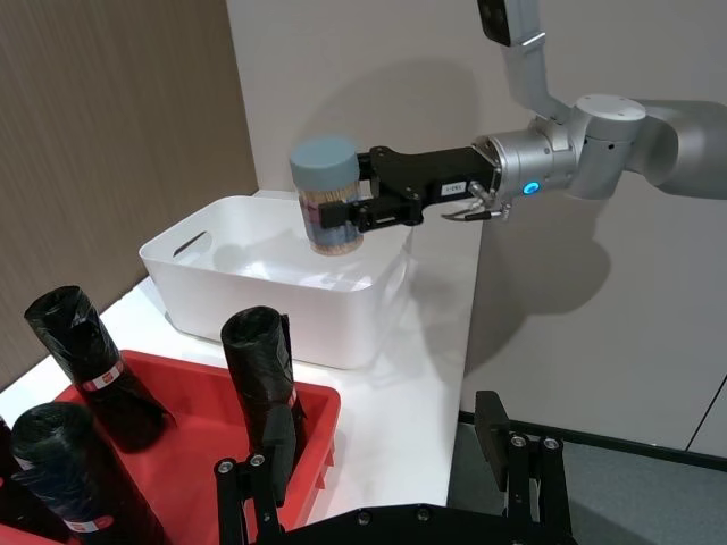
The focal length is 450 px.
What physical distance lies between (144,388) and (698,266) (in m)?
0.969

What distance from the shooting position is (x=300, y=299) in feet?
1.506

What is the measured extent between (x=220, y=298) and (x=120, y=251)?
244mm

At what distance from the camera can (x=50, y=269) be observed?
0.537m

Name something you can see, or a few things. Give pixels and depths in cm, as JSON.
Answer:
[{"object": "pale wall", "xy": [375, 67], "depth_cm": 79.8}, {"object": "grey floor", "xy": [636, 476], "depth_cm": 112.8}]

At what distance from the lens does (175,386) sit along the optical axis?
16.91 inches

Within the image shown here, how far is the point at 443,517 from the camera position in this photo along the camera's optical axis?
12.5 centimetres

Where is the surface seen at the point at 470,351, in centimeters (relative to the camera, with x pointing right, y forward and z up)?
(25.8, 110.4, -20.7)

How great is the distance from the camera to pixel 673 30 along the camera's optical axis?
67.1cm

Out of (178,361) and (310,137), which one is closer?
(178,361)

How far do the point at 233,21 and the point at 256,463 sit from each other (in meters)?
0.878

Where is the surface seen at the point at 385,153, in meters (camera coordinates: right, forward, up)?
(0.017, 0.380, 0.097)

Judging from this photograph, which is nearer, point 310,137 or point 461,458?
point 310,137

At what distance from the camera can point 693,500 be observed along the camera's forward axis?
107.4 cm

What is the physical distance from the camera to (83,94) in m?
0.557

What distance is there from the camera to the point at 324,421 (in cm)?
36.1

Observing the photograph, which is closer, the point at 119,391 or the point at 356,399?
the point at 119,391

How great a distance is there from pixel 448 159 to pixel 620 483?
1128mm
